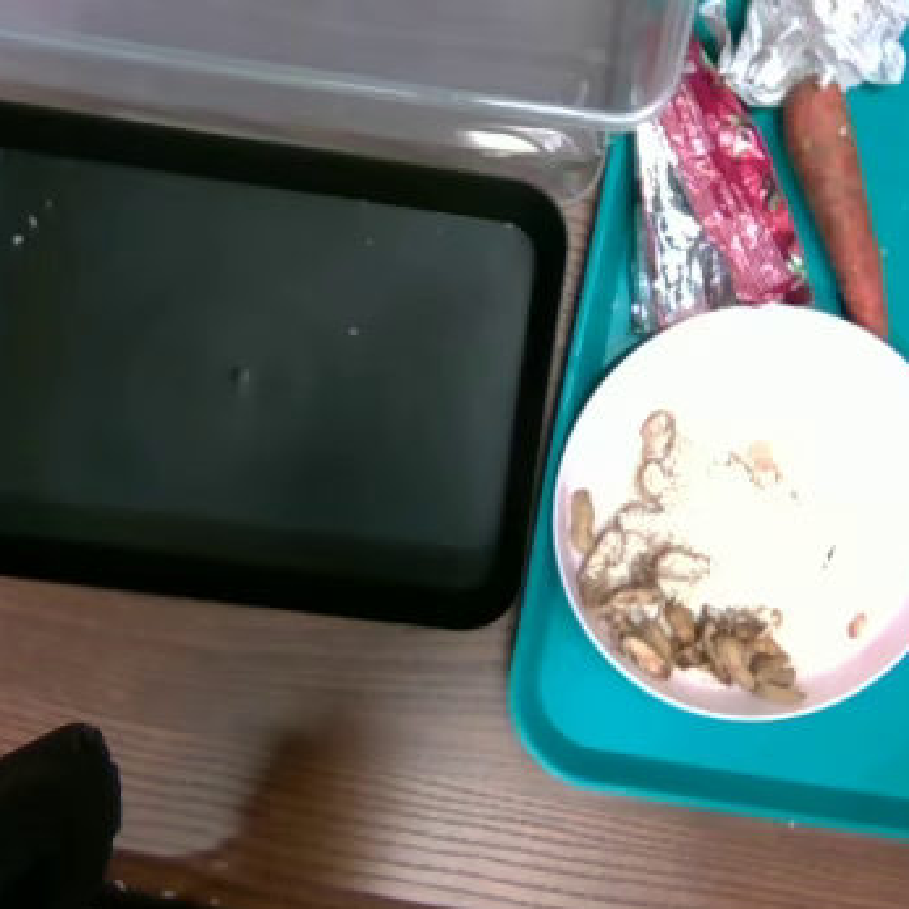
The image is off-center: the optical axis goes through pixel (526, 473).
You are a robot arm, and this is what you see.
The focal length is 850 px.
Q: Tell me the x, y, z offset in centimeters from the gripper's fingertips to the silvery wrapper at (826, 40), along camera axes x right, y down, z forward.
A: [12.6, -21.3, 25.4]
